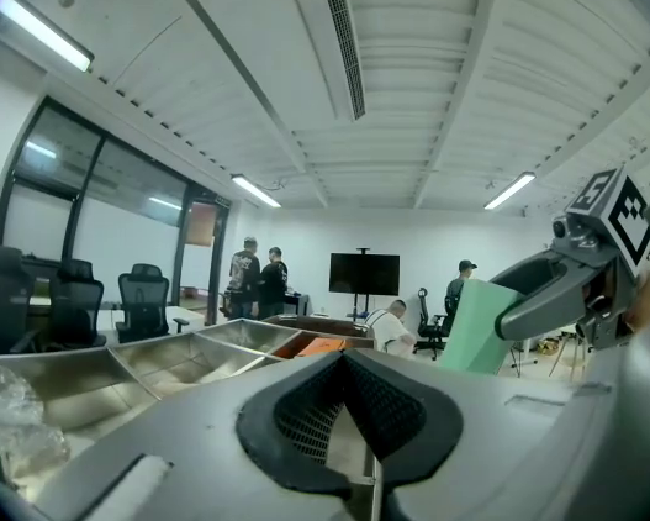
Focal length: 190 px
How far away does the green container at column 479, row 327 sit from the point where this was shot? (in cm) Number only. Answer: 12.3
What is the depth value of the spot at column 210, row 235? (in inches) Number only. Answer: 130.7
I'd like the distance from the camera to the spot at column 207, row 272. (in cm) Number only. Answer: 330.9
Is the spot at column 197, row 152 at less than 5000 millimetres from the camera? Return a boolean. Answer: true
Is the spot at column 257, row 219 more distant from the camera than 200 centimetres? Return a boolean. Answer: true
